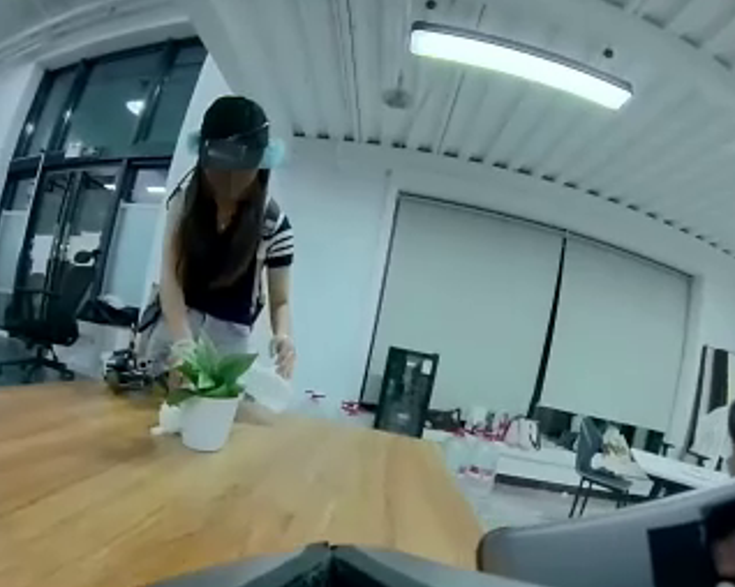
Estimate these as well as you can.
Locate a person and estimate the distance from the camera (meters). (227, 239), 0.966 metres
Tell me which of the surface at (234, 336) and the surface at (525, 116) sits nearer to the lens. the surface at (234, 336)
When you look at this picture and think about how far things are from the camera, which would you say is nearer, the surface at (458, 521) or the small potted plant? the surface at (458, 521)
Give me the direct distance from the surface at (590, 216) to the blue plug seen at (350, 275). not in frame
